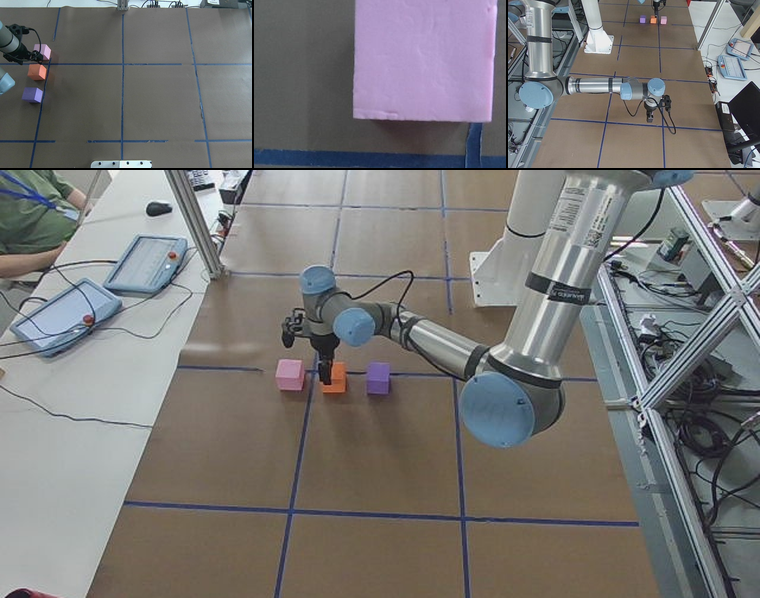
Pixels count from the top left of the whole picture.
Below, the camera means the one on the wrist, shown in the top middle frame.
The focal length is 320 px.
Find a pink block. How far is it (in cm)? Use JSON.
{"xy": [424, 48], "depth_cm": 13.7}
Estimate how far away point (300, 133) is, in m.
0.201
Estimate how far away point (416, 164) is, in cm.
19.7
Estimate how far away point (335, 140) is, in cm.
19.9
